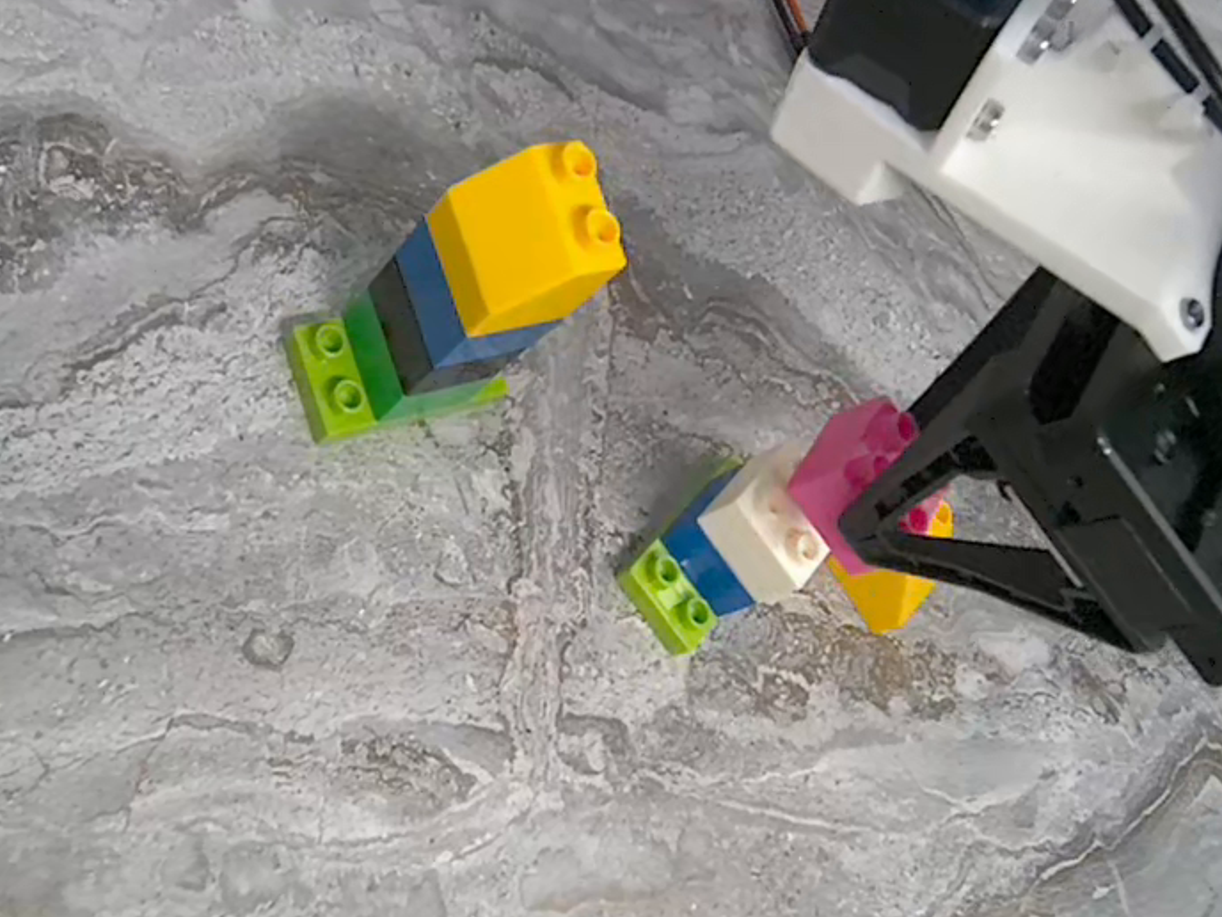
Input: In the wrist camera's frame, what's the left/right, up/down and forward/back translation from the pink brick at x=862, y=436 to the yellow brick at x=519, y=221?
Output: 9.8 cm left, 4.2 cm up and 5.2 cm back
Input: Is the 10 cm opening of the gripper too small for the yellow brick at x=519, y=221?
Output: No
